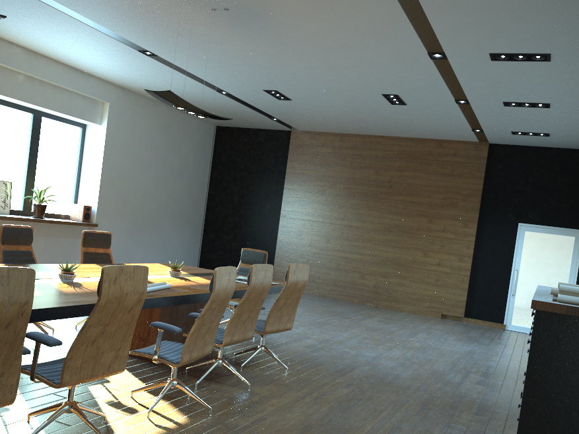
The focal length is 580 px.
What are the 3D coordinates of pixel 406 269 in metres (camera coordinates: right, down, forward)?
(2.49, 1.12, 12.37)

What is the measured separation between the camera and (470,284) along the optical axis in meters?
11.9

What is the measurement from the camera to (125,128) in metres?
11.7

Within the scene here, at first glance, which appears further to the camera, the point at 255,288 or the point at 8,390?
the point at 255,288

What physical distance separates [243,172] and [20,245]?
8346 millimetres

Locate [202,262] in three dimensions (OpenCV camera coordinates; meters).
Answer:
(-2.16, 1.14, 14.57)

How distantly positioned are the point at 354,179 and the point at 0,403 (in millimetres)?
10631

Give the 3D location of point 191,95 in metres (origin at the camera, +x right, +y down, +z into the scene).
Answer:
(-1.88, -2.31, 11.42)

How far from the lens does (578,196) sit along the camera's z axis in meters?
11.2

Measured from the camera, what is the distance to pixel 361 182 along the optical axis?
12.9 m

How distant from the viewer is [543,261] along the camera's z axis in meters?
11.4

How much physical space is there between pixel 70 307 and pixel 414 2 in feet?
13.4

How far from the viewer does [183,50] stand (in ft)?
27.3

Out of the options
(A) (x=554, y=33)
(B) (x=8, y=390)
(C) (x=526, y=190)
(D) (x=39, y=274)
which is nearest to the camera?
(B) (x=8, y=390)

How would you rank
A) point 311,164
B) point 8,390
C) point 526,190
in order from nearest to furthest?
point 8,390, point 526,190, point 311,164

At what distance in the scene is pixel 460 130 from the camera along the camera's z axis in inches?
439

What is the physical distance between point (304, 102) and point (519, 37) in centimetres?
498

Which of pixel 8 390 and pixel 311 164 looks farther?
pixel 311 164

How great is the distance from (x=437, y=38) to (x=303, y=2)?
156 cm

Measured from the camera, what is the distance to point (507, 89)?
7.96 m

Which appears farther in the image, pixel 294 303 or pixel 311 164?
pixel 311 164

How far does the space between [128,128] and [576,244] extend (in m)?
9.06

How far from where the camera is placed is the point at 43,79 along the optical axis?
9898mm
